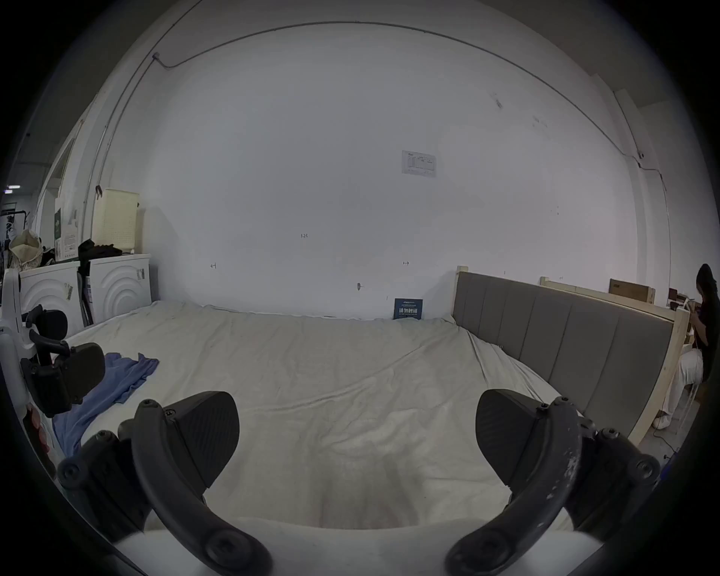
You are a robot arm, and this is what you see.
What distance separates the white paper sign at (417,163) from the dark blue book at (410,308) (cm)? 90.5cm.
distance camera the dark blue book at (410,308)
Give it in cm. 127.6cm.
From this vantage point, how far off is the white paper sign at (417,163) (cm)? 114.3cm.
